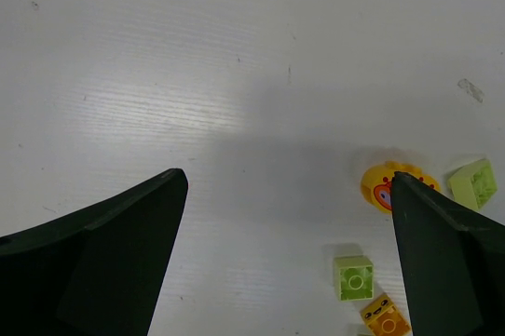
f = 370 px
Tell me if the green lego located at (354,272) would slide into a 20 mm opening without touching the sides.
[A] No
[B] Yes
A
